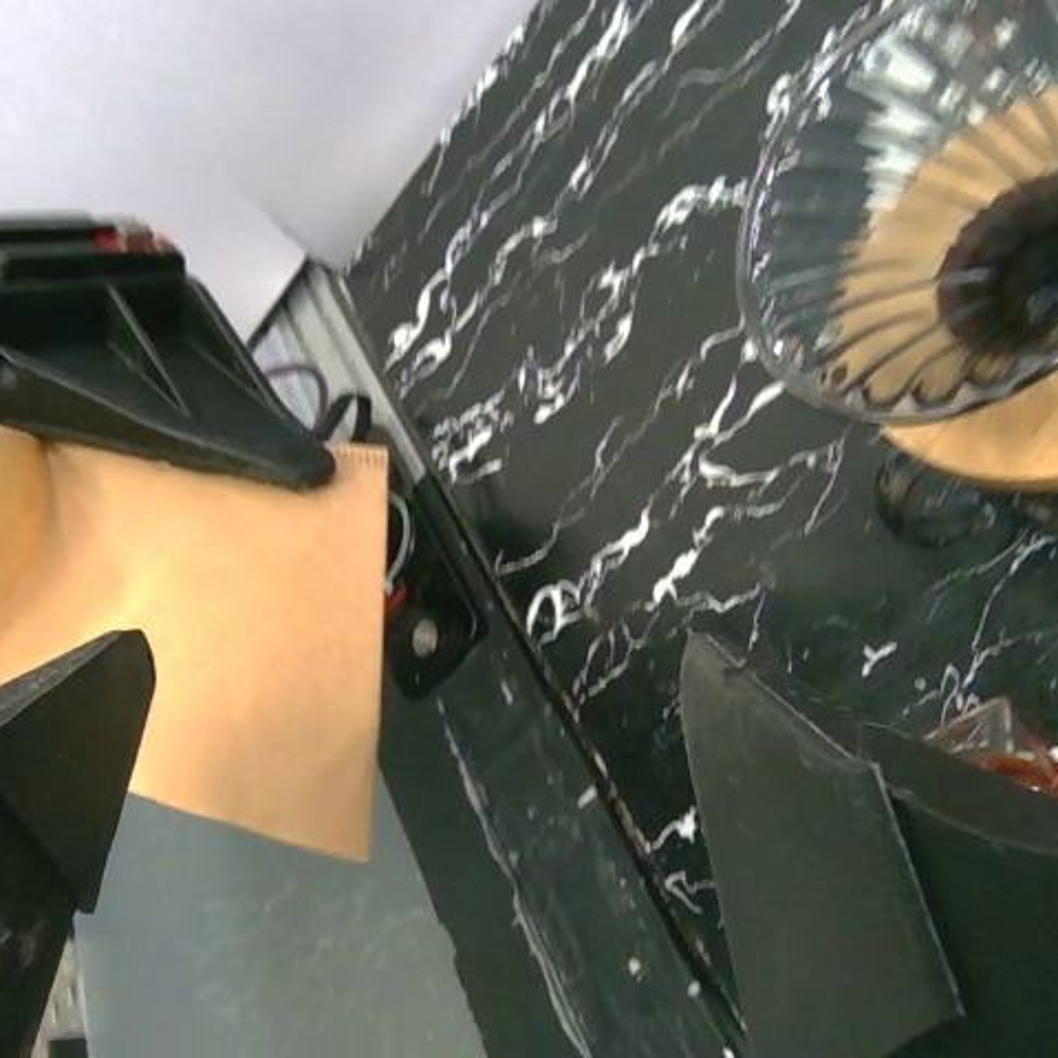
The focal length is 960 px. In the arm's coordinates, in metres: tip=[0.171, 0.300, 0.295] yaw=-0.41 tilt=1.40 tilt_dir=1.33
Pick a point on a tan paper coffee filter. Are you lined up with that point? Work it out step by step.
Tan paper coffee filter: pixel (56, 541)
Where the gripper would land, going straight down: (1006, 836)
Gap right in the image ~ -0.085 m
Gap up in the image ~ 0.040 m
Image right, in the arm's axes = (cos(yaw), sin(yaw)) = (cos(-0.41), sin(-0.41)) = (0.917, -0.399)
Image up, in the arm's axes = (-sin(yaw), cos(yaw)) = (0.399, 0.917)
Move = gap right * image right + gap up * image up = -0.085 * (0.917, -0.399) + 0.040 * (0.399, 0.917) = (-0.062, 0.071) m
Target = tip + move = (0.171, 0.300) + (-0.062, 0.071) = (0.109, 0.371) m
Distance to move = sqrt((-0.062)**2 + 0.071**2) = 0.094 m
Lined up (within 0.02 m)? 0.094 >= 0.02, so no
